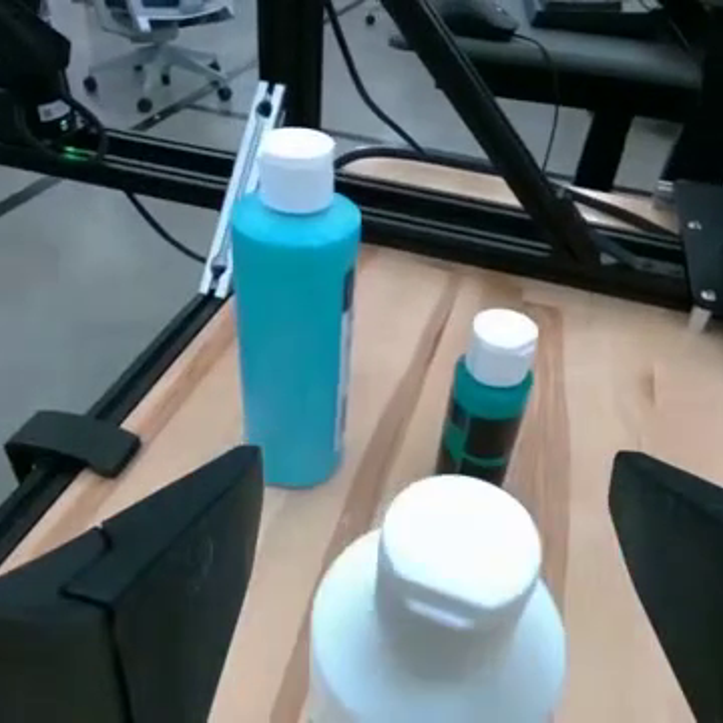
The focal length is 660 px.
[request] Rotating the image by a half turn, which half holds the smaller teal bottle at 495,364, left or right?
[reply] Left
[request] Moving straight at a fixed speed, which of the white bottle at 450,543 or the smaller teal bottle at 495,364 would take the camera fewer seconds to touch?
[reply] The white bottle
